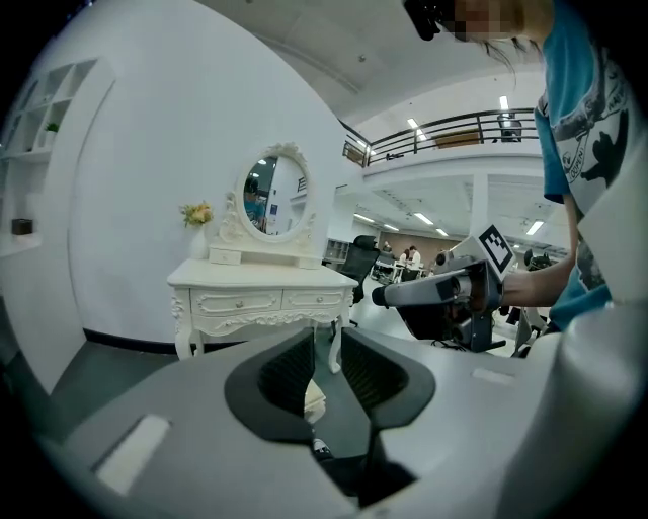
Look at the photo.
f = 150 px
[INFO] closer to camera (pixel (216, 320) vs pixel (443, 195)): pixel (216, 320)
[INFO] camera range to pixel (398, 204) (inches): 161.3
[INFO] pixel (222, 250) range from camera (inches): 29.2
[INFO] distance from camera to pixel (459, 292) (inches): 5.8
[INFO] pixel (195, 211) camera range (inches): 26.0
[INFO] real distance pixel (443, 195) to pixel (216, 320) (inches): 170.5
